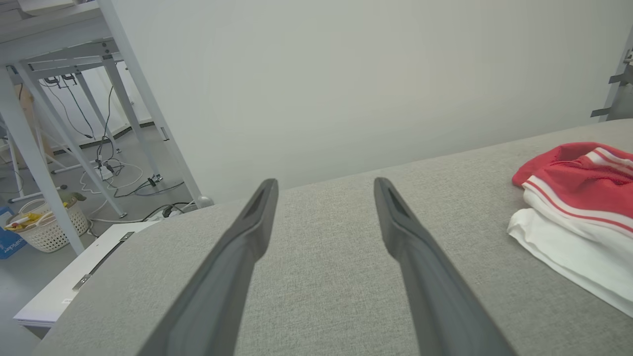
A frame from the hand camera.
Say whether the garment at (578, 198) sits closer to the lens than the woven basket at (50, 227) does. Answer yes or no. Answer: yes
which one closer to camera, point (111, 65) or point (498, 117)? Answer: point (498, 117)
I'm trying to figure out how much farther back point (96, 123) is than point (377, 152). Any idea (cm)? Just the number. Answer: 153.3
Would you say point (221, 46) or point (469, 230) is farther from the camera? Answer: point (221, 46)
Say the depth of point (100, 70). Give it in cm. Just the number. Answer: 219.0
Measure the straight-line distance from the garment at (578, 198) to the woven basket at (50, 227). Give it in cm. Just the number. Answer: 158.5
